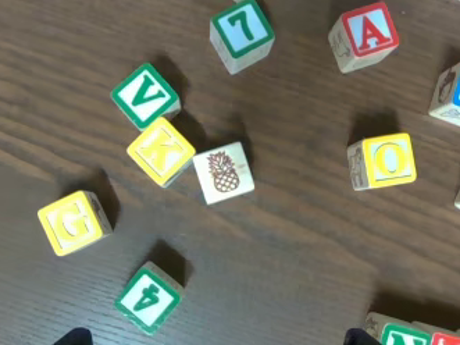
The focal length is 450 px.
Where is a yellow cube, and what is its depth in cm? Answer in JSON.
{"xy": [74, 220], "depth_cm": 26.4}
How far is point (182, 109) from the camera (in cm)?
29.8
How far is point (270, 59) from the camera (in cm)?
30.1
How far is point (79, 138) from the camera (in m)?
0.30
